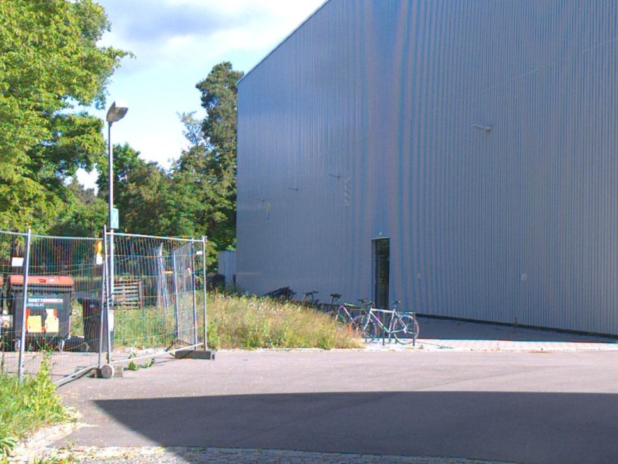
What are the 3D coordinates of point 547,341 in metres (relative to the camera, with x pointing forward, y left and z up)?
(25.10, -5.69, -2.51)

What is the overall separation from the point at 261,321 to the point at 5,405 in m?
12.7

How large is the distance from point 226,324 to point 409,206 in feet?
62.9

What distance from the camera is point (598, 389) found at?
571 inches

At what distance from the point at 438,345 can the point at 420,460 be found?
48.5 ft

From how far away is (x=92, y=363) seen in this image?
16627 millimetres

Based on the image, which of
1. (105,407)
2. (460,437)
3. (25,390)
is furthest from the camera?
(105,407)

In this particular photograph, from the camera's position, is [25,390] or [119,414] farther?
[119,414]

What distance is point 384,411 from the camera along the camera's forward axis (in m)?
11.3

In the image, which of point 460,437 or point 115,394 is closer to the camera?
point 460,437

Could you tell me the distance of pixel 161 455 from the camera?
8.52 meters

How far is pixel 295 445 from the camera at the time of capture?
898 centimetres

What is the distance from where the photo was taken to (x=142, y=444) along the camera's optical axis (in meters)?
9.19

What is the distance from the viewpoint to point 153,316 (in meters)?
24.7

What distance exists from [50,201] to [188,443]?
5189 cm

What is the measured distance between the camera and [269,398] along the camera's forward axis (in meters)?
12.5

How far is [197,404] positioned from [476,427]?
333cm

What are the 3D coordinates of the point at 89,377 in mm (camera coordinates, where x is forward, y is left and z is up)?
(14736, 3171, -1994)

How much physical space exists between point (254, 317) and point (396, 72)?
22.0m

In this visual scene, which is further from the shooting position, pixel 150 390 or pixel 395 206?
pixel 395 206

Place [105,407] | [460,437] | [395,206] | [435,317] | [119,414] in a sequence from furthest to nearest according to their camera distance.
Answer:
[395,206] > [435,317] > [105,407] > [119,414] > [460,437]

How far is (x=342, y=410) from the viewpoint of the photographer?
11.3m

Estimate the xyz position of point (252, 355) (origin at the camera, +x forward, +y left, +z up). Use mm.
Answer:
(19267, 1060, -2198)
